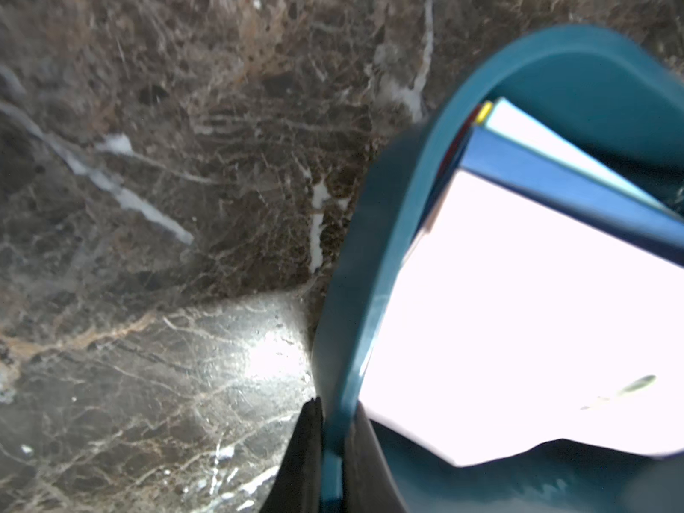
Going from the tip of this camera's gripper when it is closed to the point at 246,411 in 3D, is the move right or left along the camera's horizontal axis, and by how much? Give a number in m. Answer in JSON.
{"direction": "left", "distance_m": 0.042}

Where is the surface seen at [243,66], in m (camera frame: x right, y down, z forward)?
(-0.038, -0.069, 0.108)

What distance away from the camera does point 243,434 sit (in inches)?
5.65

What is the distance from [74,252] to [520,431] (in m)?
0.191

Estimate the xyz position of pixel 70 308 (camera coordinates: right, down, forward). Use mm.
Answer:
(-108, 19, 108)

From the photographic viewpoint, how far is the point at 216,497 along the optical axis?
0.482 ft

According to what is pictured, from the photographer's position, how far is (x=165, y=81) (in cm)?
10.1

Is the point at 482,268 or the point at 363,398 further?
the point at 363,398

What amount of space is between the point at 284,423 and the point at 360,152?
131 mm

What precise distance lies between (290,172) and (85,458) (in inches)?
5.89

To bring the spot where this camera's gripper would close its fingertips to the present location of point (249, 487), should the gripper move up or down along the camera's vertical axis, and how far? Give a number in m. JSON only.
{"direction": "down", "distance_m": 0.066}

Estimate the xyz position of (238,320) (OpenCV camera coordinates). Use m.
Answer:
(-0.048, 0.027, 0.130)

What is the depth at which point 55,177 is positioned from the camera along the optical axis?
9.8 centimetres

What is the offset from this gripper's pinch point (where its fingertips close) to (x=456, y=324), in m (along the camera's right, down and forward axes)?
(0.045, -0.026, 0.007)

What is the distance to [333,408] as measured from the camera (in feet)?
0.254

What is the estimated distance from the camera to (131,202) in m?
0.107

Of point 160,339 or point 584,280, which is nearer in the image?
point 584,280

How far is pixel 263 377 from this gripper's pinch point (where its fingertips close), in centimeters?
5.5

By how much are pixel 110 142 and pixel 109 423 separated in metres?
0.112

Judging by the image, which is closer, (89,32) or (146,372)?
(89,32)

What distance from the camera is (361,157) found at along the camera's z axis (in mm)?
130

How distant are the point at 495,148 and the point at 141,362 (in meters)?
0.154

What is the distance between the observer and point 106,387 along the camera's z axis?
0.119 m

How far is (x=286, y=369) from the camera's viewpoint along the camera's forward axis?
14.2cm
